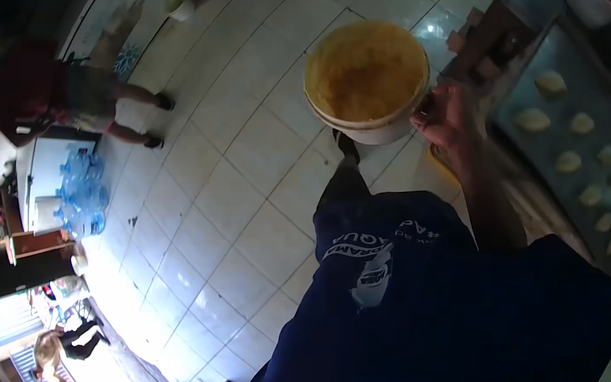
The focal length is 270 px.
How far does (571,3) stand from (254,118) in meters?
1.687

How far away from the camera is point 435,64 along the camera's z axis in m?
1.328

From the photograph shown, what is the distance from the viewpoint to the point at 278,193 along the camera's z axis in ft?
5.234

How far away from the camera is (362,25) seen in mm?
443

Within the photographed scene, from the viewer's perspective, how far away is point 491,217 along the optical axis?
0.334 meters

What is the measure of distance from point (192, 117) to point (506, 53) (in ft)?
6.278

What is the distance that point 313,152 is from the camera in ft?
4.991

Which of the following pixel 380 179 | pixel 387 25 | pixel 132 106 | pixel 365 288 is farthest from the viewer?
pixel 132 106

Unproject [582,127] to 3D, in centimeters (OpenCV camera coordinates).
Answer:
(65.5, -13.8, 35.4)

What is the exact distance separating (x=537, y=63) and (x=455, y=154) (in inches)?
17.30

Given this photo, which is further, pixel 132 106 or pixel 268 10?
pixel 132 106

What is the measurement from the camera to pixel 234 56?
5.272 feet

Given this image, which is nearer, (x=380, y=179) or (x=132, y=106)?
(x=380, y=179)

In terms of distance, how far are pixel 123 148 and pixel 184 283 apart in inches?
49.13

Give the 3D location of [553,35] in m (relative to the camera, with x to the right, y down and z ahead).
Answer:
(0.650, -0.414, 0.375)

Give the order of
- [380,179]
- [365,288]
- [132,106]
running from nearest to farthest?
1. [365,288]
2. [380,179]
3. [132,106]

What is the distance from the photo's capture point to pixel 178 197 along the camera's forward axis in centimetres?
182.8

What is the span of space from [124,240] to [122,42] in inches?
70.43

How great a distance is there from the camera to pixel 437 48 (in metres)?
1.297

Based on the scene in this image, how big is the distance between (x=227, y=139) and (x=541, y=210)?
5.514ft

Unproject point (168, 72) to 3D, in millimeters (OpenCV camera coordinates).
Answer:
(-1118, -887, 1746)

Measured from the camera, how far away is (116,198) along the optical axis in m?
2.073
